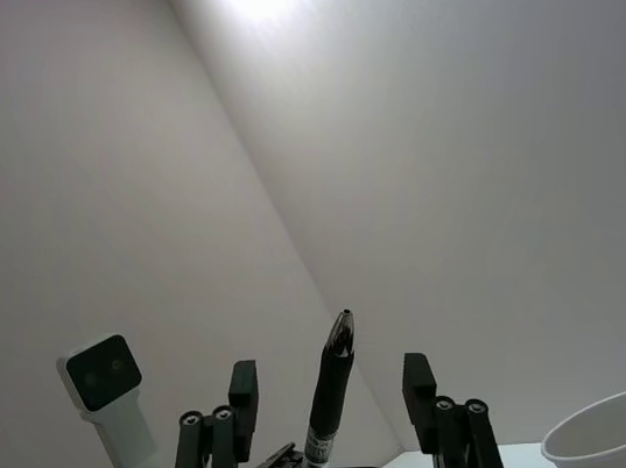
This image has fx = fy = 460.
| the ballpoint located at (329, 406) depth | 17 centimetres. |
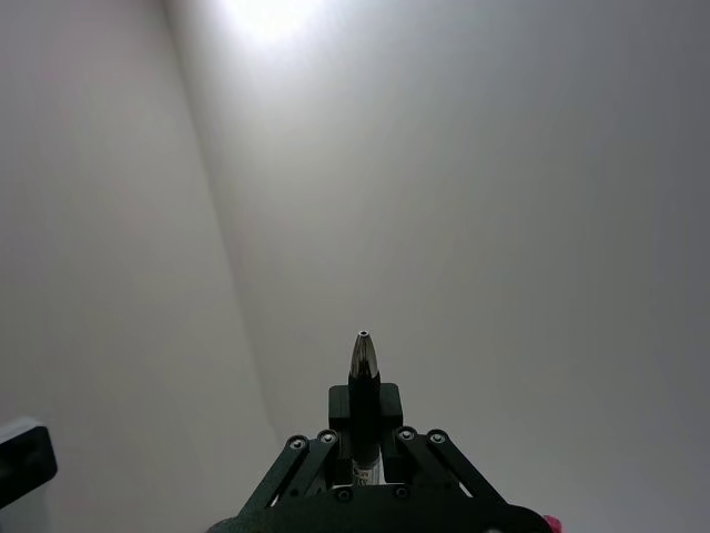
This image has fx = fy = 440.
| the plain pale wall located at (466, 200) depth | 51 centimetres. |
